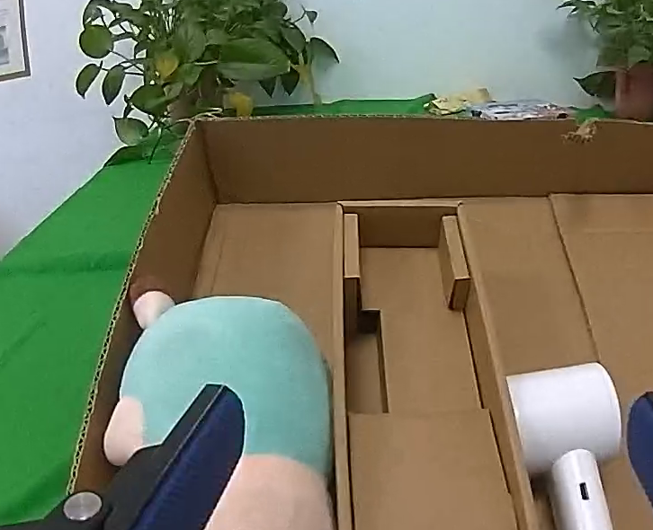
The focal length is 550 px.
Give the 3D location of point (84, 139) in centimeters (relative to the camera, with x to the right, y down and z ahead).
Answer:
(-65.8, -31.9, 135.2)

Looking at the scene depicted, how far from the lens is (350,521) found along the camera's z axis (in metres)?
0.21

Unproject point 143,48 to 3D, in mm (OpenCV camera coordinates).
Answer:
(-379, -418, 997)

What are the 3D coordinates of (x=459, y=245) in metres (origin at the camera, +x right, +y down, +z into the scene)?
(0.078, -0.011, 0.317)

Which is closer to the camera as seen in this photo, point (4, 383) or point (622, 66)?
point (4, 383)

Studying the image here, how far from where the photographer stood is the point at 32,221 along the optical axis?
148.3 centimetres

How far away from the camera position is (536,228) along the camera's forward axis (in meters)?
0.40

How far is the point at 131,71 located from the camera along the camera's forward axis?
0.99 m

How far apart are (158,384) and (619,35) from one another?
3.456ft

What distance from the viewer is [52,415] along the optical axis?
388mm

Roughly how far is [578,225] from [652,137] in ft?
0.32

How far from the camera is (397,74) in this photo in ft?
3.93

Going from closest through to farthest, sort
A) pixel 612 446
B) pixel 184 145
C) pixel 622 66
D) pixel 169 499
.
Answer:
pixel 169 499, pixel 612 446, pixel 184 145, pixel 622 66

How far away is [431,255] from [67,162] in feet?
4.36

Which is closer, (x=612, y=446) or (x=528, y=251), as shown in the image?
(x=612, y=446)

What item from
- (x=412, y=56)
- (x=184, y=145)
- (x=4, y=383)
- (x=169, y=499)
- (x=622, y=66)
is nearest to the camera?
(x=169, y=499)

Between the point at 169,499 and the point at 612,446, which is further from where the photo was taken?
the point at 612,446

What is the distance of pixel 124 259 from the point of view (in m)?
0.58

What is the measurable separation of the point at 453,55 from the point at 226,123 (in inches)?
36.17

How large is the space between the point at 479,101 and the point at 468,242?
953 millimetres

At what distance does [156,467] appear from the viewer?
0.09 metres

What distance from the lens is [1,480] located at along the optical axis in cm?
33.0

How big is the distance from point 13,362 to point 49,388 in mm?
67
